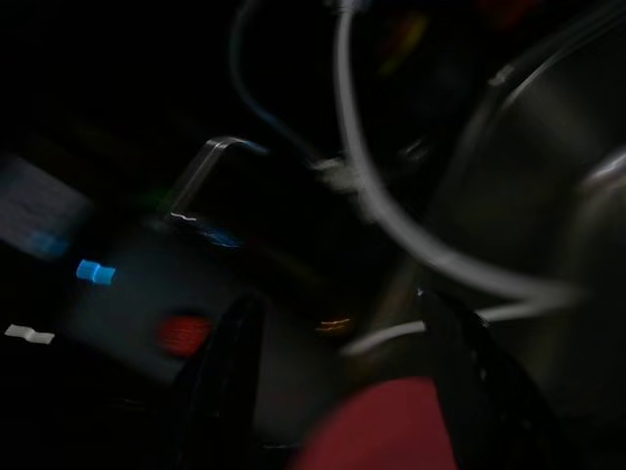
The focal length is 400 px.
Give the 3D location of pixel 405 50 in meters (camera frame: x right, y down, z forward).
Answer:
(0.128, -0.260, 0.566)

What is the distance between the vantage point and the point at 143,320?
330 millimetres

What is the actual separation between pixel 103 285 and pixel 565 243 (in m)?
0.539

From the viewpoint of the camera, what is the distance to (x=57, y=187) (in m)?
0.435

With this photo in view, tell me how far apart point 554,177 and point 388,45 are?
294 millimetres

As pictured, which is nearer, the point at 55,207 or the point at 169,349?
the point at 169,349

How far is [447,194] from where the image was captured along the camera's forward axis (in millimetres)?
491

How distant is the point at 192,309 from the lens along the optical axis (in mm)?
339

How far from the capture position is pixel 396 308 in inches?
17.45

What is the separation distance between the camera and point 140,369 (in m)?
0.344

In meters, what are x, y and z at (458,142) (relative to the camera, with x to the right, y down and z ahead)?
(0.190, -0.120, 0.529)

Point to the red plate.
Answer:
(390,427)

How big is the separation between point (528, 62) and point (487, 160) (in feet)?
0.509

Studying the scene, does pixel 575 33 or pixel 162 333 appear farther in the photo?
pixel 575 33

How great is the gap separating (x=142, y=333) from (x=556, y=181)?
53.3 centimetres

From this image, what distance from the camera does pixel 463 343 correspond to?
0.081 metres

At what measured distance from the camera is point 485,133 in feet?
1.697
